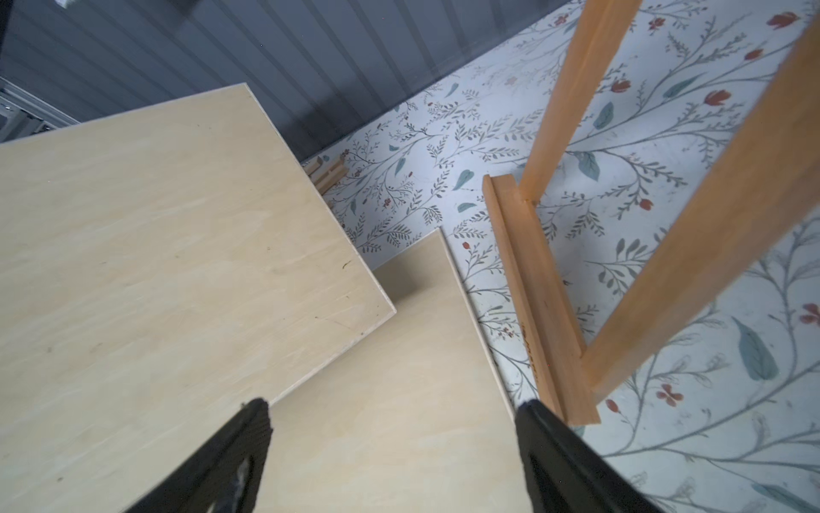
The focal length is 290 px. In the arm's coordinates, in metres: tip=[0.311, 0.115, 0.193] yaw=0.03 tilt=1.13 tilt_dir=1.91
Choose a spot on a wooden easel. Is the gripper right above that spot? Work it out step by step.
Wooden easel: pixel (727, 204)
Where the gripper would land: (524, 436)
Offset right in the picture ≈ 0.100 m
Offset up in the picture ≈ 0.043 m
Picture right, in the arm's axes = (cos(yaw), sin(yaw)) = (cos(0.03), sin(0.03)) = (1.000, 0.030)
Picture up, in the arm's axes = (-sin(yaw), cos(yaw)) = (-0.030, 1.000)
Move = offset right · picture right + offset up · picture up = 0.100 · (1.000, 0.030) + 0.043 · (-0.030, 1.000) = (0.099, 0.046) m
New position = tip + move = (0.311, 0.115) + (0.099, 0.046) = (0.410, 0.161) m
Length of the move = √(0.099² + 0.046²) = 0.109 m
Lined up (within 0.02 m)? 0.109 ≥ 0.02, so no
